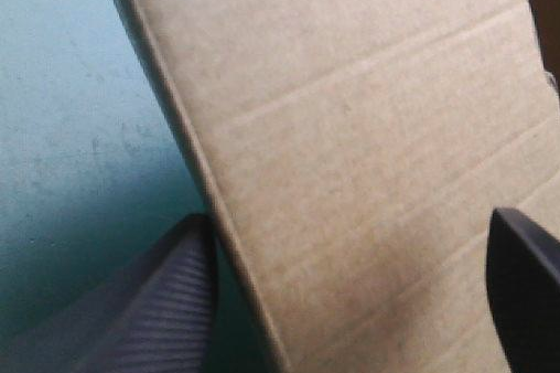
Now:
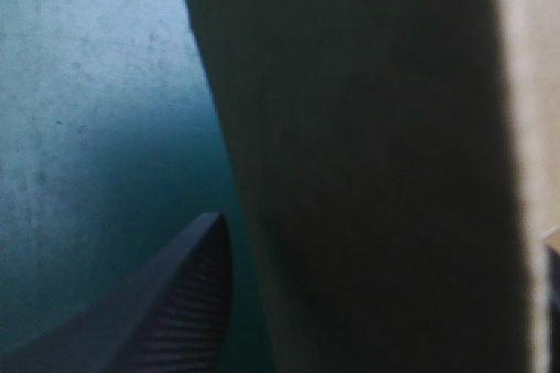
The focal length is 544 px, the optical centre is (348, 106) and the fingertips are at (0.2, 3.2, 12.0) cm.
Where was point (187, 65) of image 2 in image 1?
[130, 161]
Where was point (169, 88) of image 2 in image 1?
[119, 186]
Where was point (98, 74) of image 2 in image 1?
[56, 188]
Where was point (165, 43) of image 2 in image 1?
[108, 146]
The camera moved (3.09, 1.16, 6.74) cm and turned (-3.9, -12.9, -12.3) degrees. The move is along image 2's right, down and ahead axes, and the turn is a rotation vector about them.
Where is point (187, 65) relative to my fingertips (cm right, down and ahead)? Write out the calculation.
Same point in image 1: (130, 161)
Lens distortion: small
Without the rotation = (130, 161) rotated by (3.9, 12.9, 12.3) degrees = (260, 90)
Disparity in x = 260 − 187 = 73 px
Pixels from centre = 260 − 348 = -88 px
Depth = (focal length × move right − pixels from centre × move ahead) / disparity = (544 × 3.09 − (-88) × 6.74) / 73 = (1680.96 − (-593.12)) / 73 = 2274.08 / 73 = 31.2 cm
Right of the camera = (x − centre x) × depth / focal length = (187 − 348) × 31.2 / 544 = -9.2 cm
Down from the camera = (y − centre y) × depth / focal length = (65 − 106) × 31.2 / 544 = -2.4 cm
Offset = (right, down, depth) − fingertips = (-9.2, -2.4, 31.2) − (0.2, 3.2, 12.0) = (-9.4, -5.6, 19.2) cm
Is that point where the fingertips would close? no
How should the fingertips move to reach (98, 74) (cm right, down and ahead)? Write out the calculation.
Same point in image 1: (56, 188)
Lens distortion: small
Without the rotation = (56, 188) rotated by (3.9, 12.9, 12.3) degrees = (193, 99)
Disparity in x = 193 − 98 = 95 px
Pixels from centre = 193 − 348 = -155 px
Depth = (focal length × move right − pixels from centre × move ahead) / disparity = (544 × 3.09 − (-155) × 6.74) / 95 = (1680.96 − (-1044.7)) / 95 = 2725.66 / 95 = 28.7 cm
Right of the camera = (x − centre x) × depth / focal length = (98 − 348) × 28.7 / 544 = -13.2 cm
Down from the camera = (y − centre y) × depth / focal length = (74 − 106) × 28.7 / 544 = -1.7 cm
Offset = (right, down, depth) − fingertips = (-13.2, -1.7, 28.7) − (0.2, 3.2, 12.0) = (-13.4, -4.9, 16.7) cm
Is that point where the fingertips would close? no
